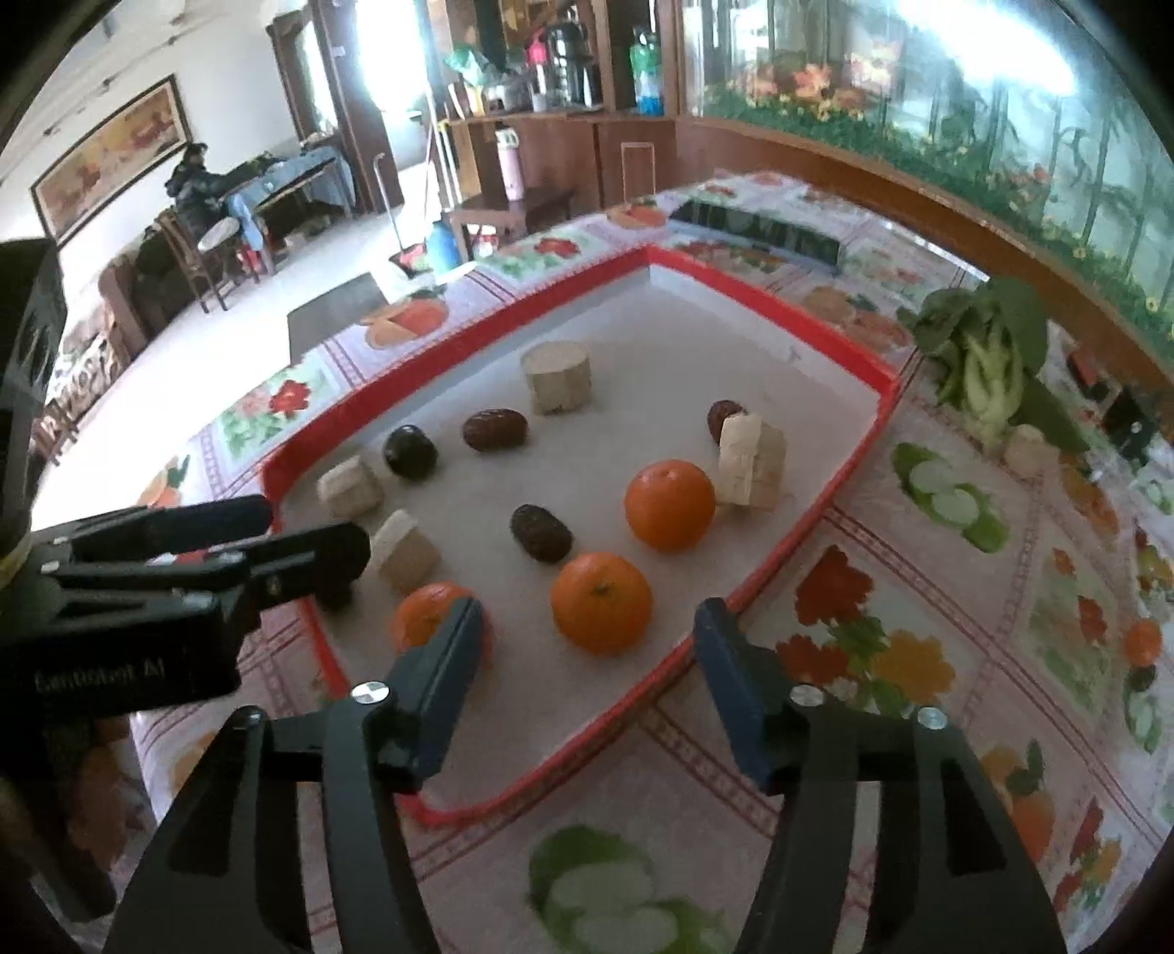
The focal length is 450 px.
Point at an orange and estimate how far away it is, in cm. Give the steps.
Location: (670, 501)
Edge pixels: (647, 543), (692, 464)
Size in pixels = √((692 - 647)² + (543 - 464)²) = 91 px
Physical size ≈ 3.5 cm
Depth = focal length · physical size / size in pixels = 450 · 3.5 / 91 = 17.3 cm
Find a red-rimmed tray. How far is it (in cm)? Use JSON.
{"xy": [674, 336], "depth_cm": 26.2}
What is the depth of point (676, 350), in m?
0.253
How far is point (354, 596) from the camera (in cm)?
17.8
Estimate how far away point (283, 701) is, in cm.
15.0
